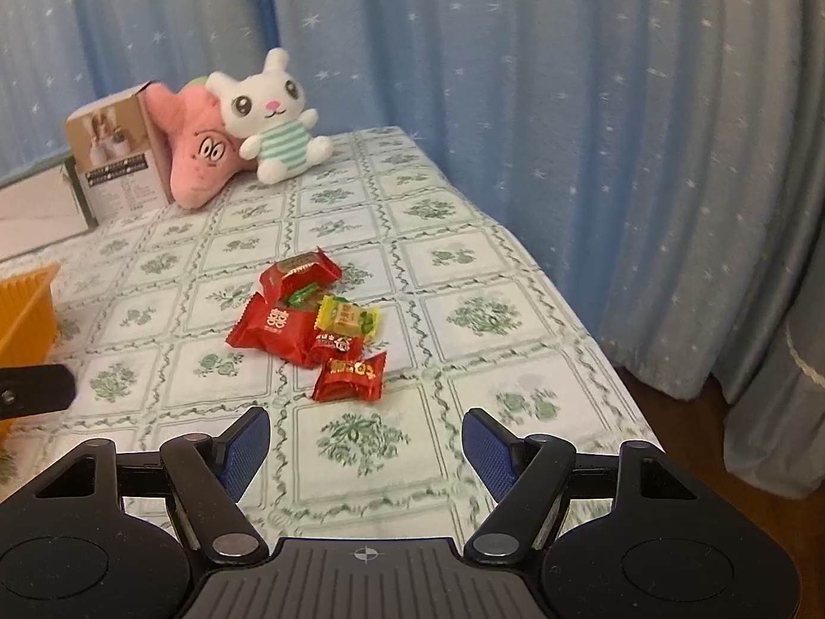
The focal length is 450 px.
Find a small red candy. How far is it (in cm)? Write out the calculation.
Pixel: (350, 379)
Edge pixels: (319, 377), (383, 377)
Span in pixels = 383 - 319 = 64 px
True span ≈ 4.1 cm
Distance from the camera = focal length * true span / span in pixels = 450 * 4.1 / 64 = 28.8 cm
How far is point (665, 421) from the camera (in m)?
1.029
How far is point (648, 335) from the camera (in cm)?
104.6
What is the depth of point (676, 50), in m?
0.603
